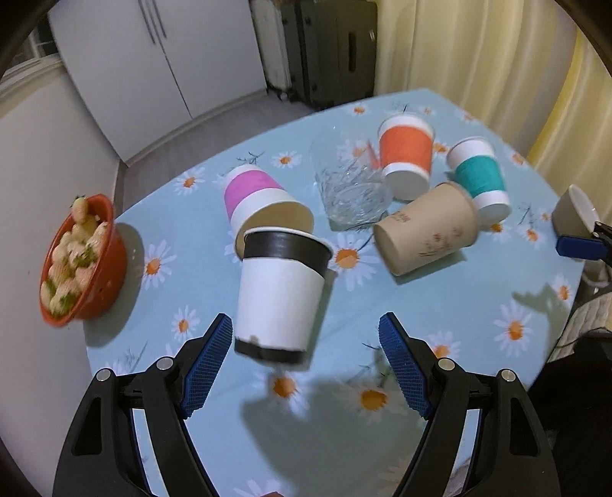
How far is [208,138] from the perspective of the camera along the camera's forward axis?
42.95 inches

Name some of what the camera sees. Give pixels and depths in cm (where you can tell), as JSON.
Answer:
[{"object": "daisy-print tablecloth", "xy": [451, 306], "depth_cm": 19.6}, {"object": "orange-banded cup", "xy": [407, 153], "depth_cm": 21.7}, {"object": "clear glass", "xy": [350, 184]}, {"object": "brown paper cup", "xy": [428, 233], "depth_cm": 17.5}, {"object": "teal-banded cup", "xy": [480, 178], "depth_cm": 20.0}, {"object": "pink-banded cup", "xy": [260, 199], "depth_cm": 18.1}]

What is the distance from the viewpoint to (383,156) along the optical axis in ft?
0.79

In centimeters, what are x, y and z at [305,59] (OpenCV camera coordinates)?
(-0.8, -92.2, 82.5)

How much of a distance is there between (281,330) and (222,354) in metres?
0.06

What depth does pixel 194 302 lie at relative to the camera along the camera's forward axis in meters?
0.22

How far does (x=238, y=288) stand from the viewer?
0.738ft

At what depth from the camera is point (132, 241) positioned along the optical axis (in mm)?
267

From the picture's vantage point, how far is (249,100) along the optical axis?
124.0 centimetres

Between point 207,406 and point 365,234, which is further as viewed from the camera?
point 365,234

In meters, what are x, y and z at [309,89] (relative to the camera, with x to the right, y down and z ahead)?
(0.011, -0.837, 0.978)

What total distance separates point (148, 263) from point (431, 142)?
376mm

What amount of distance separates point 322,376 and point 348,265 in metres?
0.11

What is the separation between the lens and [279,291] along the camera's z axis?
0.514ft

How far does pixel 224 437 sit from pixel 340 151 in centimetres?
29.1

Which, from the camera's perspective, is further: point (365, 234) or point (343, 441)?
point (365, 234)

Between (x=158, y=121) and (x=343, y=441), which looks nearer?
(x=343, y=441)

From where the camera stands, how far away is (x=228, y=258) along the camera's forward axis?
241 millimetres
